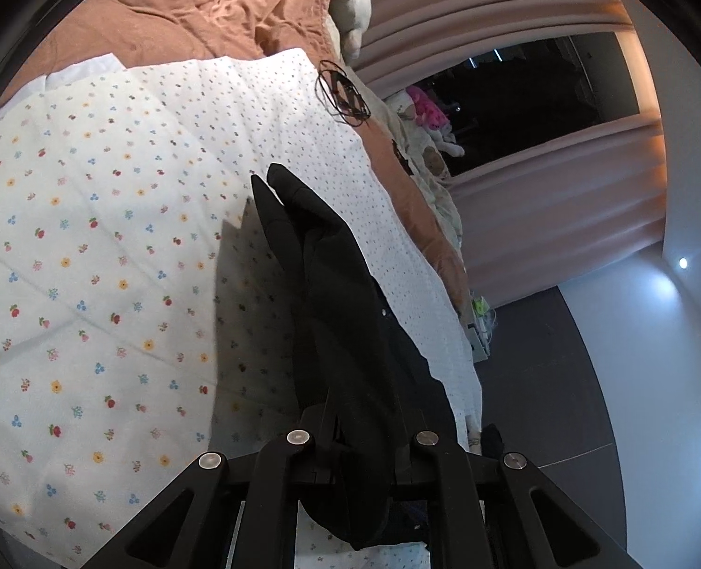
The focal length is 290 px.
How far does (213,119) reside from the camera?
316mm

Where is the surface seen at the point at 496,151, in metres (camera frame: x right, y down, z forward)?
(0.975, -0.926, 1.625)

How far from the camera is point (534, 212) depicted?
1.604 m

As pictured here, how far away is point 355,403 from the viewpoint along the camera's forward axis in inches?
3.55

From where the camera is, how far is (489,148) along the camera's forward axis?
5.529 feet

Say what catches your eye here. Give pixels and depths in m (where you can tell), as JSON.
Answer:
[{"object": "coiled black cable", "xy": [341, 91]}, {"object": "flowered sheet", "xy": [100, 286]}, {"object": "black garment", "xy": [338, 319], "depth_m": 0.107}, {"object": "brown duvet", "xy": [180, 24]}, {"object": "dark floor", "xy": [536, 380], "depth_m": 1.604}]

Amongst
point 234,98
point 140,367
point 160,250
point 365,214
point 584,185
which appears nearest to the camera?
point 140,367

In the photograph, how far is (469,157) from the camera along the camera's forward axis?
1656 mm

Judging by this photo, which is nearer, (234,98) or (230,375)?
(230,375)

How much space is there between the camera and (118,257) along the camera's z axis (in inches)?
6.37

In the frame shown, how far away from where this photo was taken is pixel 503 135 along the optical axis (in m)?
1.676

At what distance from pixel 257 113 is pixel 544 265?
2.169m

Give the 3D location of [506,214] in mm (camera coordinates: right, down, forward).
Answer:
(1024, -483, 1664)

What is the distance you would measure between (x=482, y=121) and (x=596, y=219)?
1.110 metres

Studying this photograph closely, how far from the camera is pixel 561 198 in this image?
148.9cm

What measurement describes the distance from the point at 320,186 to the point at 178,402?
1.524ft

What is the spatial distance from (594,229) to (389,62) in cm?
181.4

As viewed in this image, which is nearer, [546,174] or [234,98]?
[234,98]
